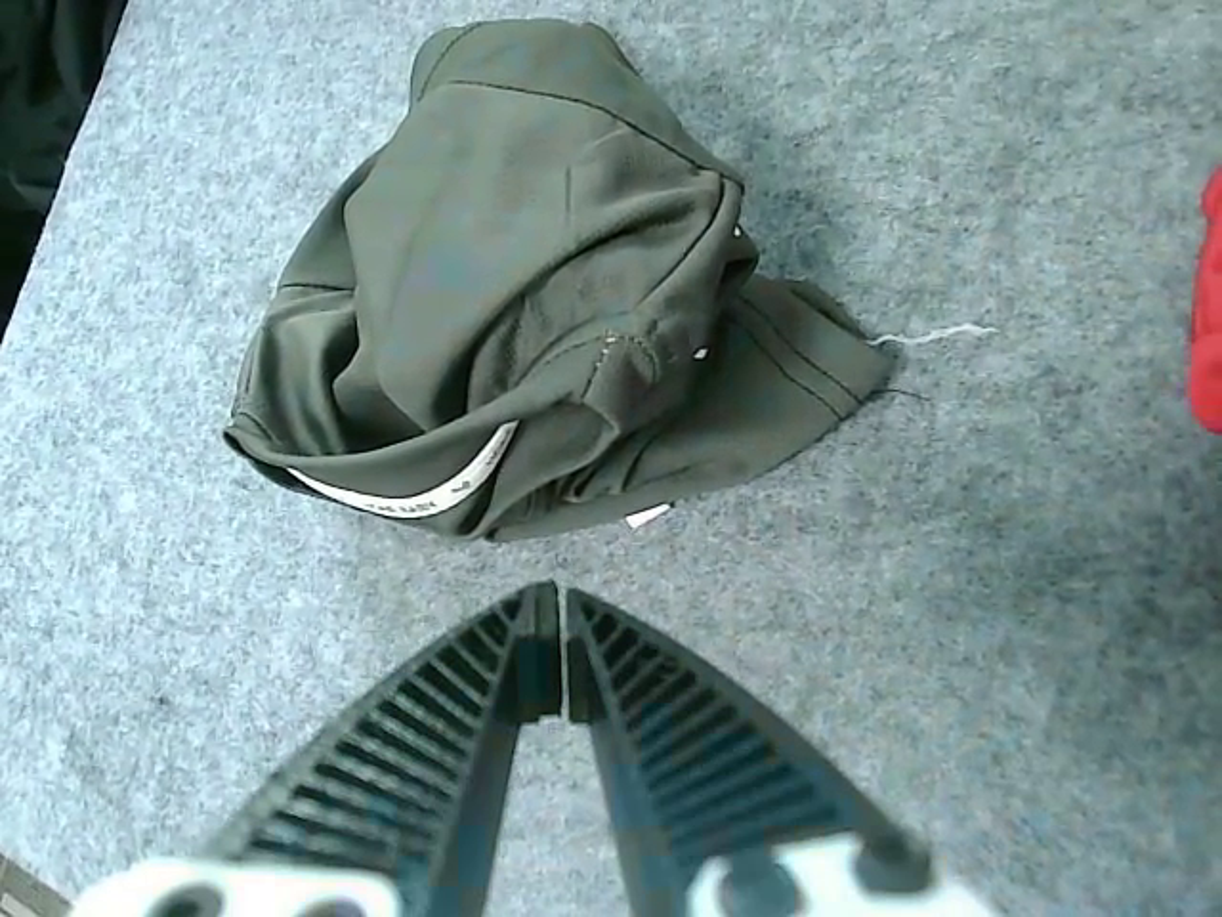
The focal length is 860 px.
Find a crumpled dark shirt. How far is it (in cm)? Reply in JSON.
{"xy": [518, 249], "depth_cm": 19.5}
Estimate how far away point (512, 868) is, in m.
0.247
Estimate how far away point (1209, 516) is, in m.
0.200
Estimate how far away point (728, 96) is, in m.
0.271
